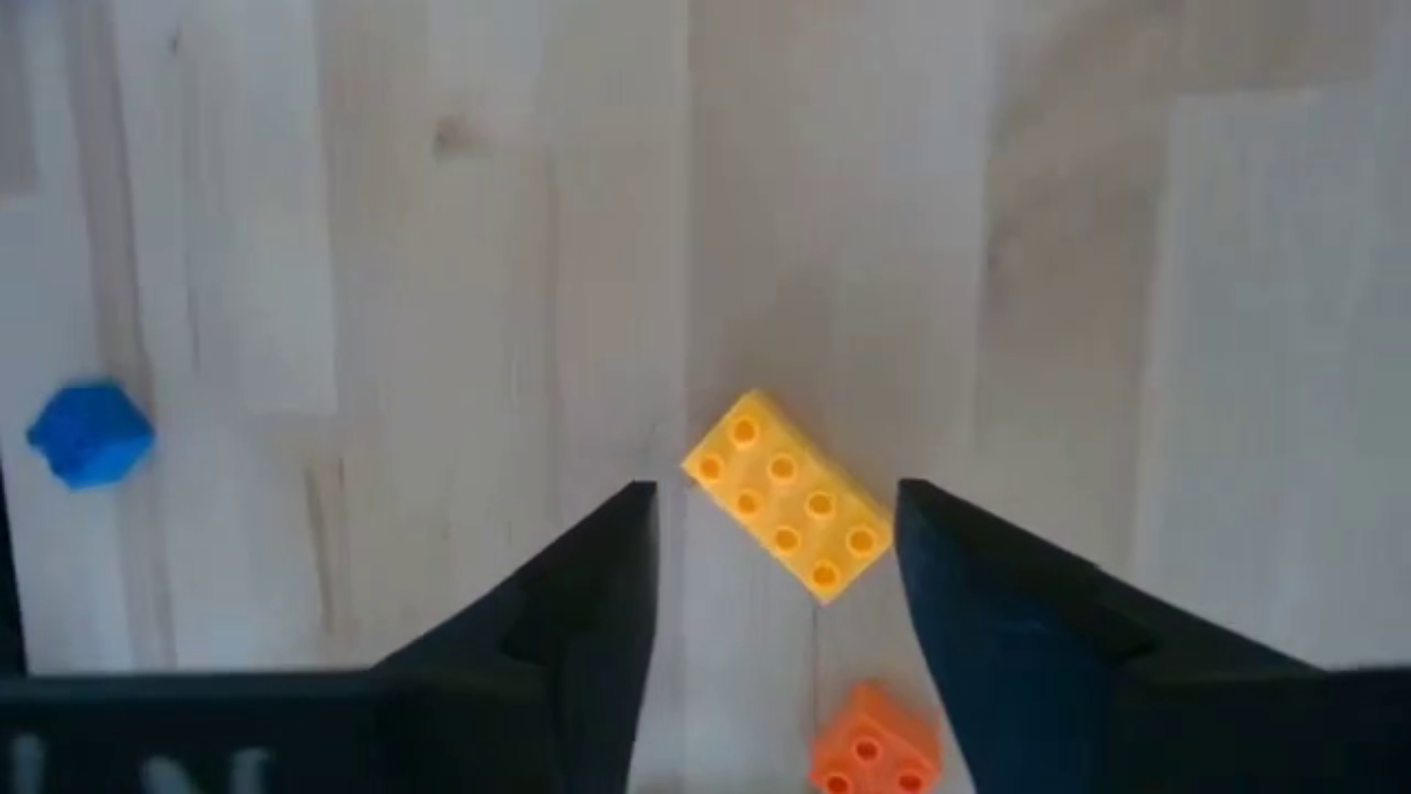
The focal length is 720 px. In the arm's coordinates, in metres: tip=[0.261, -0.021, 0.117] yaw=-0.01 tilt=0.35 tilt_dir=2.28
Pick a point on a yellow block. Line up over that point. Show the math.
Yellow block: pixel (788, 495)
Spot straight below the gripper: (828, 414)
Error right in the picture ≈ -0.011 m
Error up in the picture ≈ -0.023 m
Picture right, in the arm's axes = (cos(yaw), sin(yaw)) = (cos(-0.01), sin(-0.01)) = (1.000, -0.010)
Picture up, in the arm's axes = (-sin(yaw), cos(yaw)) = (0.010, 1.000)
Move = error right × picture right + error up × picture up = -0.011 × (1.000, -0.010) + (-0.023) × (0.010, 1.000) = (-0.011, -0.023) m
New position = tip + move = (0.261, -0.021) + (-0.011, -0.023) = (0.250, -0.044) m
Length of the move = √((-0.011)² + (-0.023)²) = 0.025 m
Lined up to begin with (within 0.02 m)? 0.025 ≥ 0.02, so no
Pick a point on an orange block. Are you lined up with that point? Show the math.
Orange block: pixel (871, 746)
Spot straight below the gripper: (828, 414)
Error right in the picture ≈ 0.018 m
Error up in the picture ≈ -0.109 m
Picture right, in the arm's axes = (cos(yaw), sin(yaw)) = (cos(-0.01), sin(-0.01)) = (1.000, -0.010)
Picture up, in the arm's axes = (-sin(yaw), cos(yaw)) = (0.010, 1.000)
Move = error right × picture right + error up × picture up = 0.018 × (1.000, -0.010) + (-0.109) × (0.010, 1.000) = (0.017, -0.109) m
New position = tip + move = (0.261, -0.021) + (0.017, -0.109) = (0.278, -0.130) m
Length of the move = √(0.017² + (-0.109)²) = 0.110 m
Lined up (within 0.02 m)? 0.110 ≥ 0.02, so no
